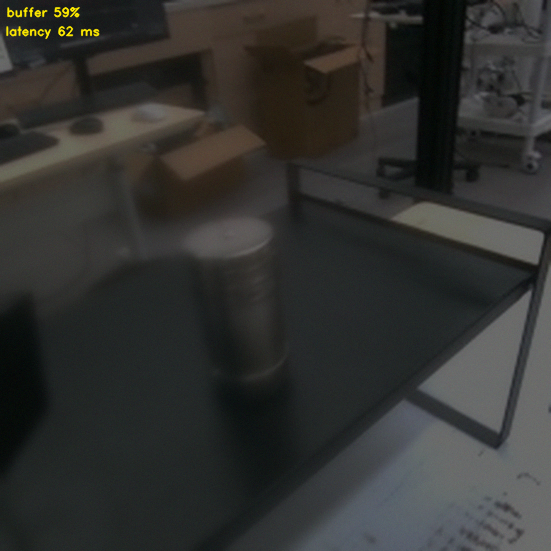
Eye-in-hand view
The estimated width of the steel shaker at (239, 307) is 3.7 centimetres.
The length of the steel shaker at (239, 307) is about 8.3 centimetres.
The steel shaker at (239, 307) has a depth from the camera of 22.7 centimetres.
